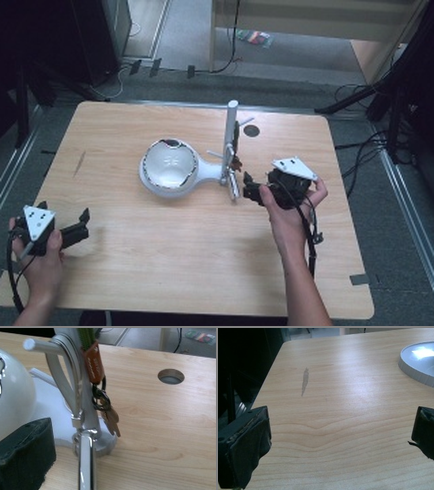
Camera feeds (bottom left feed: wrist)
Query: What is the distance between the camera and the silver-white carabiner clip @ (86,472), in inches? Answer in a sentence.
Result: The silver-white carabiner clip @ (86,472) has a depth from the camera of 7.1 inches.
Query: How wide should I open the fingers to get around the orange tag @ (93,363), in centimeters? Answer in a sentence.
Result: Measured across, the orange tag @ (93,363) comes to 1.4 centimeters.
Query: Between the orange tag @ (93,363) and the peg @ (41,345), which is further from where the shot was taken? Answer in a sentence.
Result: In terms of distance to the camera, between the peg @ (41,345) and the orange tag @ (93,363) the larger belongs to the orange tag.
